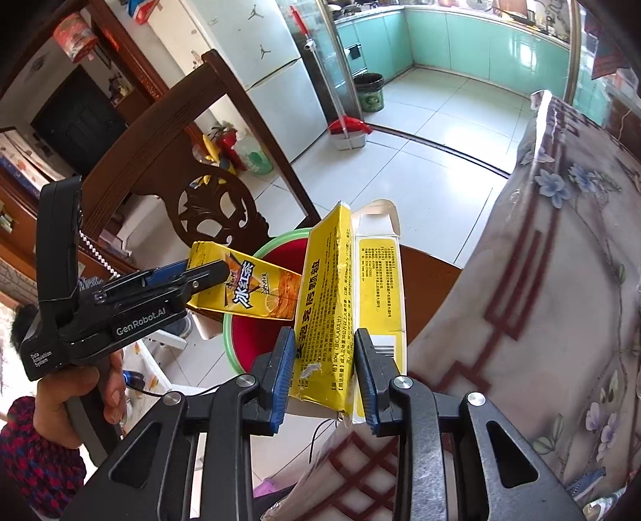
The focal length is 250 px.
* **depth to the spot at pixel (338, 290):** 0.113 meters
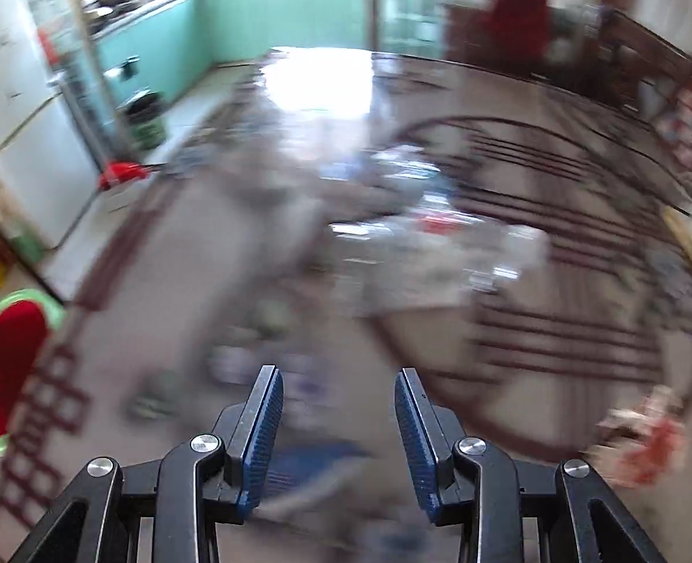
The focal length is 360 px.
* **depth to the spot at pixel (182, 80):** 2.074 meters
